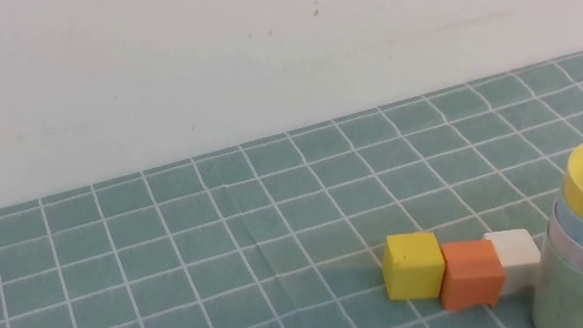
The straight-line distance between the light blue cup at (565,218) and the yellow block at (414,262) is 10.8 centimeters.
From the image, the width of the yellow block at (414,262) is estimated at 4.2 centimeters.
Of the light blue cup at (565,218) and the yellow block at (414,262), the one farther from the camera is the yellow block.
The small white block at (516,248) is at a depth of 52.6 centimeters.
